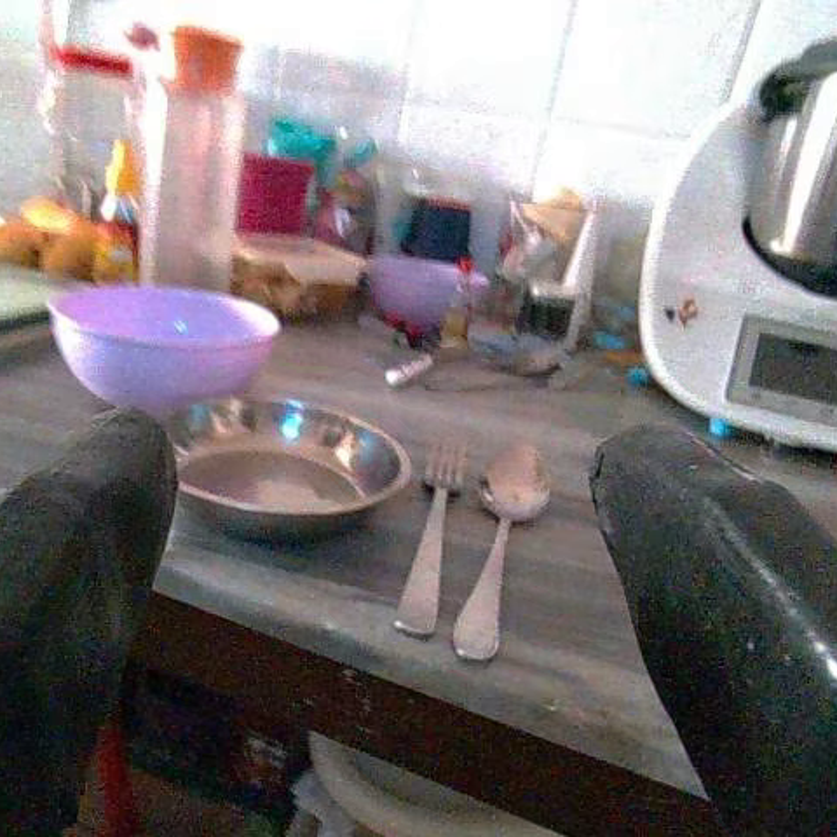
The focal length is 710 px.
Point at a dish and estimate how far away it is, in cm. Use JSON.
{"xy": [271, 469], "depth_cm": 40.9}
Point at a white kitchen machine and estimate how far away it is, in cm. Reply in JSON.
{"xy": [764, 271], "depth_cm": 64.3}
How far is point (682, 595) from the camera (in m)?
0.075
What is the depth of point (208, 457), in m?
0.413
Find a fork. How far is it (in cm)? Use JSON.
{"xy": [419, 605], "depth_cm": 31.9}
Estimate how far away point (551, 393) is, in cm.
64.2
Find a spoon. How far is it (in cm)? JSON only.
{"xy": [515, 480], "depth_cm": 42.8}
